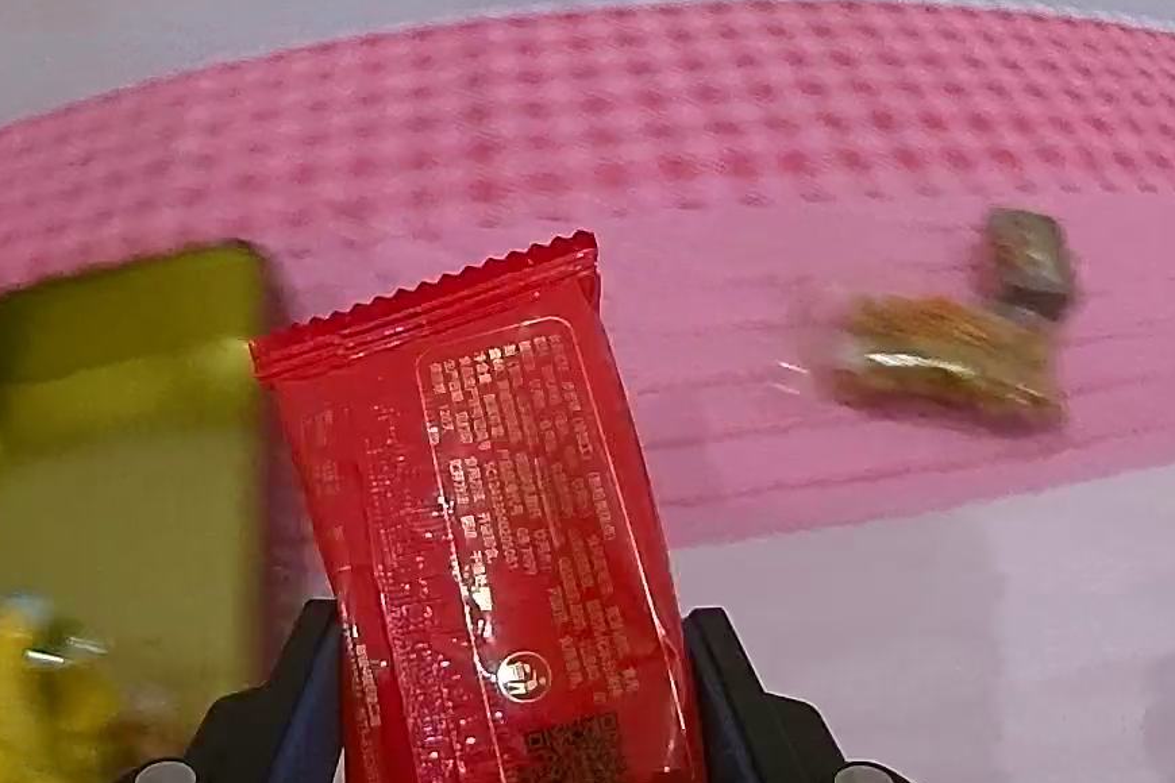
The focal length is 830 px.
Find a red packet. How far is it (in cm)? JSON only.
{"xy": [519, 702], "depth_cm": 9.9}
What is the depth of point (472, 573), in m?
0.106
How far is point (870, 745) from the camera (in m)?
0.183
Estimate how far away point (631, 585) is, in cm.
10.4
